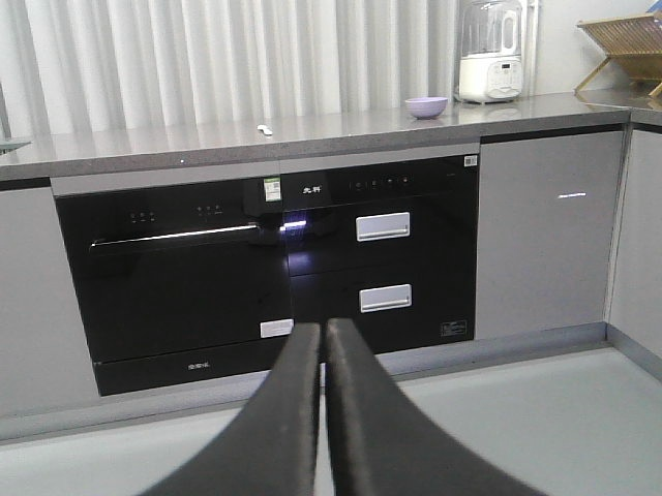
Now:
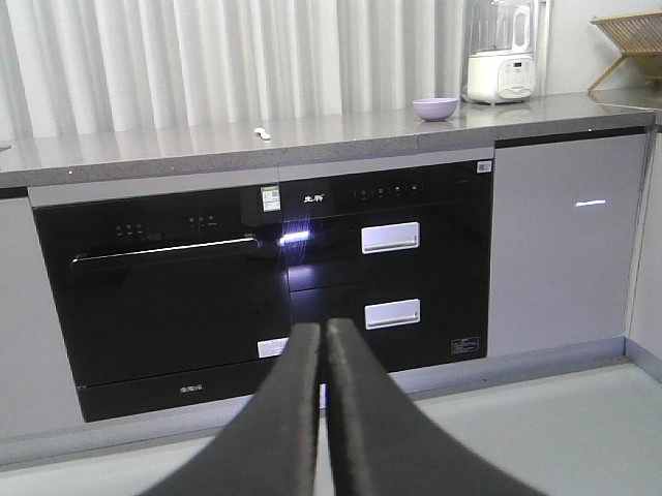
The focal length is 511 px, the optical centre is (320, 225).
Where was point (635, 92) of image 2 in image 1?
[620, 92]
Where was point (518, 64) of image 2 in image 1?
[506, 66]
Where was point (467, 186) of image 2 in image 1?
[454, 179]
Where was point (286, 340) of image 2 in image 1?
[286, 322]
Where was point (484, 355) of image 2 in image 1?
[472, 338]
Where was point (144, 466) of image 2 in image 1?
[154, 437]
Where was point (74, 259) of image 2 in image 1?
[93, 244]
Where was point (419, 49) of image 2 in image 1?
[413, 51]
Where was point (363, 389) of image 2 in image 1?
on the gripper
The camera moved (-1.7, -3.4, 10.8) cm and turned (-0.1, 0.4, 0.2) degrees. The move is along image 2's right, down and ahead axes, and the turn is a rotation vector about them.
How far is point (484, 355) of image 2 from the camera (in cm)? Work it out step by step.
In image 1: (472, 338)
Lens distortion: small
With the camera's turn undone = (472, 338) rotated by (0.1, -0.4, -0.2) degrees = (468, 336)
Disparity in y = 336 - 355 = -19 px
Pixels from centre = 336 - 225 = 111 px
Depth = (focal length * move down - pixels from centre * move ahead) / disparity = (511 * (-3.4) - 111 * 10.8) / (-19) = (-1737.4 - 1198.8) / (-19) = -2936.2 / (-19) = 154.5 cm
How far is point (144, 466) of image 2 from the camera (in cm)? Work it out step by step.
In image 1: (154, 437)
Lens distortion: small
With the camera's turn undone = (154, 437) rotated by (0.1, -0.4, -0.2) degrees = (151, 437)
Disparity in y = 437 - 466 = -29 px
Pixels from centre = 437 - 225 = 212 px
Depth = (focal length * move down - pixels from centre * move ahead) / disparity = (511 * (-3.4) - 212 * 10.8) / (-29) = (-1737.4 - 2289.6) / (-29) = -4027 / (-29) = 138.9 cm
